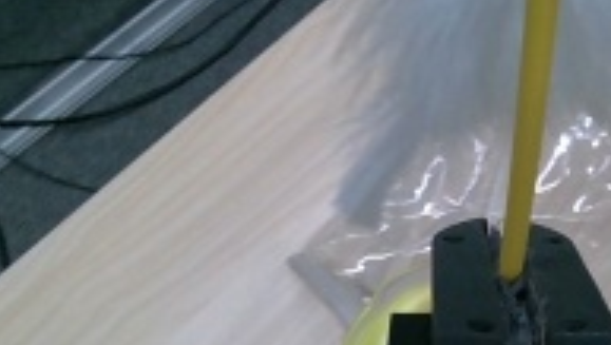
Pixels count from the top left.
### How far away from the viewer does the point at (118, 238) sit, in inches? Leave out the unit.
19.7

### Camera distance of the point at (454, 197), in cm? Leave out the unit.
45.6

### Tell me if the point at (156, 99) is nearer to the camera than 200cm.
yes

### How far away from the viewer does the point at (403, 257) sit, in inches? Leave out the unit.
17.6

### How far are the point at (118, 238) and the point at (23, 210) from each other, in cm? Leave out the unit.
84.2

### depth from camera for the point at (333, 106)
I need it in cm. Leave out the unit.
50.6

